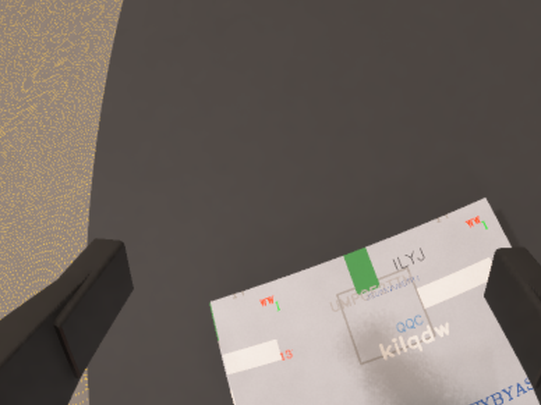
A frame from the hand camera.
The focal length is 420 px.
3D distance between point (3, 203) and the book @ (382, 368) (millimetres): 1957
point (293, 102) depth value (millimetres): 238
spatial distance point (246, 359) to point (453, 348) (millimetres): 85
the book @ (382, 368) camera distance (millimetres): 153
